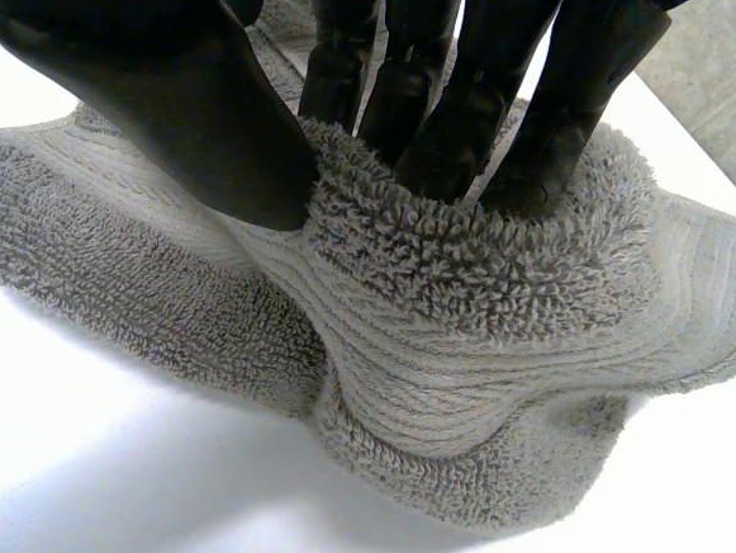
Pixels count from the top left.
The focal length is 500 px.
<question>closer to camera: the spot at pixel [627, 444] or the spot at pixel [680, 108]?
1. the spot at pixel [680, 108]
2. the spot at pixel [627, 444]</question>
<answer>2.</answer>
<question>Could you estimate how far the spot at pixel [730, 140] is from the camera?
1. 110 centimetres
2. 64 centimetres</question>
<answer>2.</answer>
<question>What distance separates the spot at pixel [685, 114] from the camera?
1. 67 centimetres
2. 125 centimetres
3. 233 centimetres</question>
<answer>1.</answer>
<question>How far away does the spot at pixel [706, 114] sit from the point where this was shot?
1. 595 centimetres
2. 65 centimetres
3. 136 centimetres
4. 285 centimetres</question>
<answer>2.</answer>
